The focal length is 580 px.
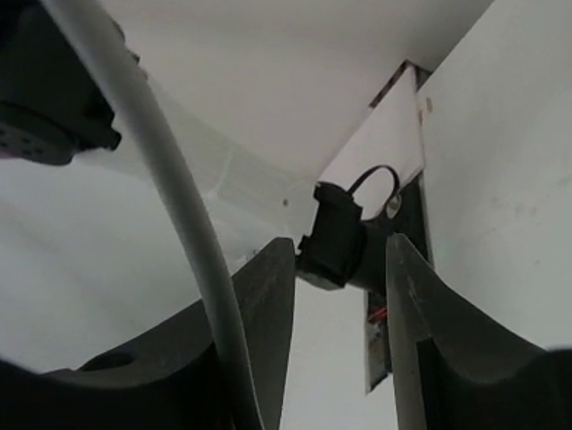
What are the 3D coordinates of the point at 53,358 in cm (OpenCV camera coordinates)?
(-54.6, 33.8, 147.9)

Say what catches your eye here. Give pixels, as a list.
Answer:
- cable [153,138]

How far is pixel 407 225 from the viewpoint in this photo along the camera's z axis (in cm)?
59.3

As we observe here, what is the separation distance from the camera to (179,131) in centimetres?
42.0

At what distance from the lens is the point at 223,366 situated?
7.6 cm

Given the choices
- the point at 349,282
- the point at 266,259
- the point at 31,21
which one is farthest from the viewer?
the point at 349,282

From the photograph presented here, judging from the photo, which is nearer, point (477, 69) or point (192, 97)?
point (477, 69)

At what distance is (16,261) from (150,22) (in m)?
0.67

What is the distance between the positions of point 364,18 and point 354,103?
139 millimetres

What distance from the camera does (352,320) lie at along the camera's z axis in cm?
65.9

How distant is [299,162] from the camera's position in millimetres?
918

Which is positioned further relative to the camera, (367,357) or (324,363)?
(324,363)

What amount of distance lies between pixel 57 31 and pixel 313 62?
1.505 feet

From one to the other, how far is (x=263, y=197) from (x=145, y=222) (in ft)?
2.20

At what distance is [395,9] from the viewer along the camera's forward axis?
70.4 cm

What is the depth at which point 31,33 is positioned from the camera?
357mm

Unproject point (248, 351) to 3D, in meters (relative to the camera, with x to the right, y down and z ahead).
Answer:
(-0.005, 0.020, 0.090)

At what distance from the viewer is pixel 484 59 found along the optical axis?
57.8 centimetres
